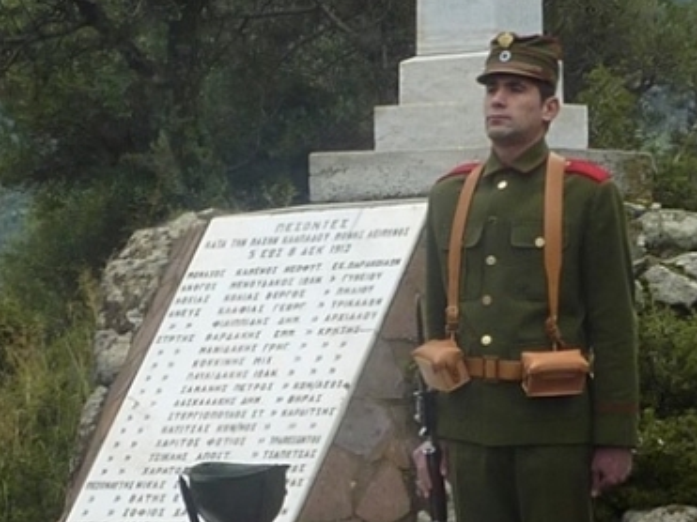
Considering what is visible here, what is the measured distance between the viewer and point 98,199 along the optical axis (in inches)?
663

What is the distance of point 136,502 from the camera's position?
353 inches

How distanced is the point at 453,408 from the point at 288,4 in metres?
10.4

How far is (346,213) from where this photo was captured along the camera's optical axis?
9716 mm

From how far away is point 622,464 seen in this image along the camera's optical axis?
702cm

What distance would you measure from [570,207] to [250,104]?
33.2 ft

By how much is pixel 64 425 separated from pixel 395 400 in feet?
8.41

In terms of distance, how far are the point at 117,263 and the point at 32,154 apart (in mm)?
7409

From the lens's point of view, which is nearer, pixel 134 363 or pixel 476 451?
pixel 476 451

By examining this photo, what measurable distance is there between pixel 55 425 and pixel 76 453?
1.17m

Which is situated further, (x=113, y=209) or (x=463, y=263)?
(x=113, y=209)

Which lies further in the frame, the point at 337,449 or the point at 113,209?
the point at 113,209

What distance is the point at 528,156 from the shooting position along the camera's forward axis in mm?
7210

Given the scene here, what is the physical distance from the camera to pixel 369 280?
30.4 ft

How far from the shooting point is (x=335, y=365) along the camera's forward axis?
29.5 feet

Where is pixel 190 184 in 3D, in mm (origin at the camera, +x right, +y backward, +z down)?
(-1135, -16354, -547)

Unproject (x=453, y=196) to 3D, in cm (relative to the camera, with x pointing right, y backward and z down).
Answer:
(34, -738, -21)

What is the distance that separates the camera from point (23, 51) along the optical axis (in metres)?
17.2

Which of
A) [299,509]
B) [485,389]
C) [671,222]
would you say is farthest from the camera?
[671,222]

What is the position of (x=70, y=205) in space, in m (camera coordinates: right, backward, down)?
(-2.10, -17.16, -0.42)

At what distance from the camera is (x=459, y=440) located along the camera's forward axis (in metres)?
7.22

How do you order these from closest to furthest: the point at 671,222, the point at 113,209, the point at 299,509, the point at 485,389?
the point at 485,389 → the point at 299,509 → the point at 671,222 → the point at 113,209

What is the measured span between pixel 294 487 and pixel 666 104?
11958mm
